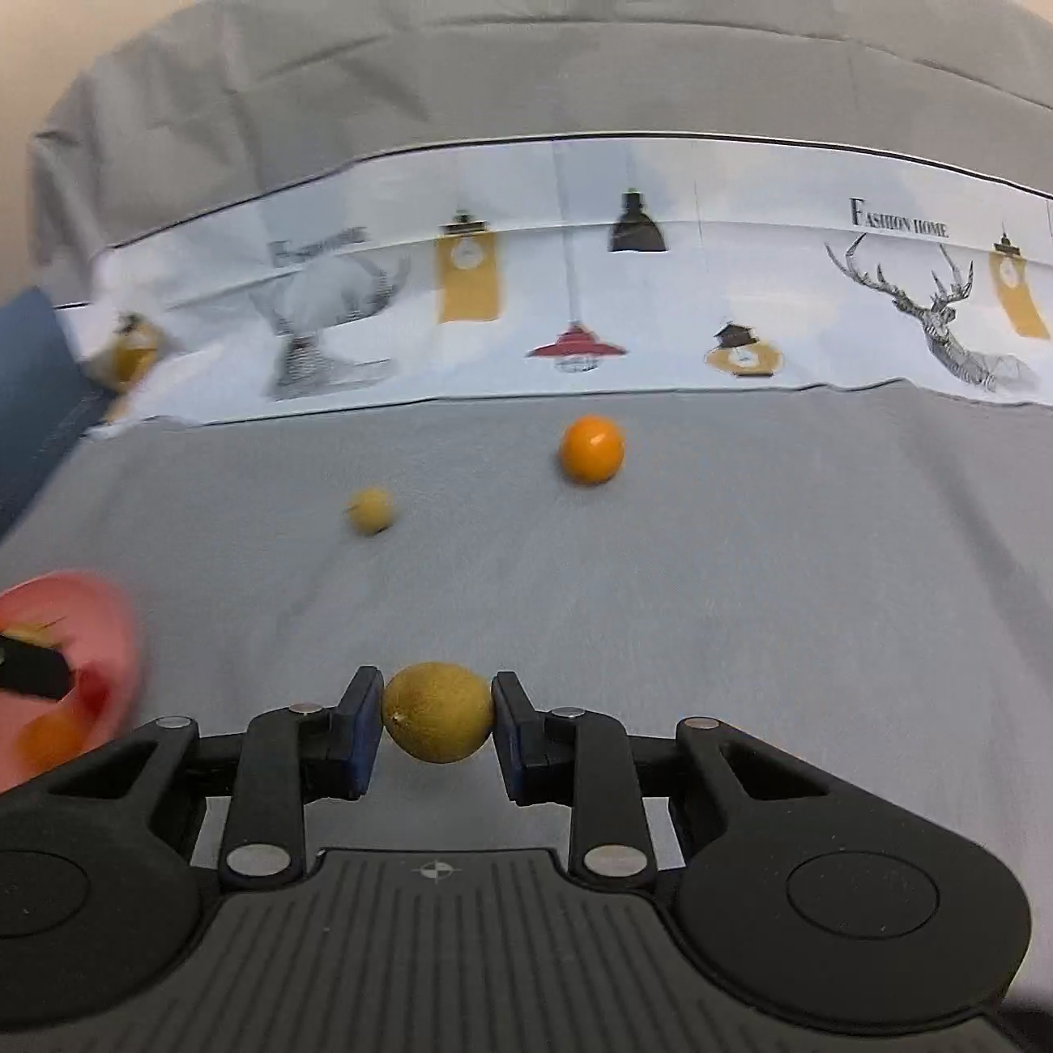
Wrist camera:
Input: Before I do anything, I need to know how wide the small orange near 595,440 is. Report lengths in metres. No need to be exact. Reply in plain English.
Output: The breadth of the small orange near 595,440 is about 0.04 metres.
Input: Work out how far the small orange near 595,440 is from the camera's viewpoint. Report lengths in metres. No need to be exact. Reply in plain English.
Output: From the lens, the small orange near 595,440 is about 0.34 metres away.
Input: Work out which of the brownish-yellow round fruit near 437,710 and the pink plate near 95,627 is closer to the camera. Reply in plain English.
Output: When the brownish-yellow round fruit near 437,710 and the pink plate near 95,627 are compared by distance to the camera, the closer is the brownish-yellow round fruit.
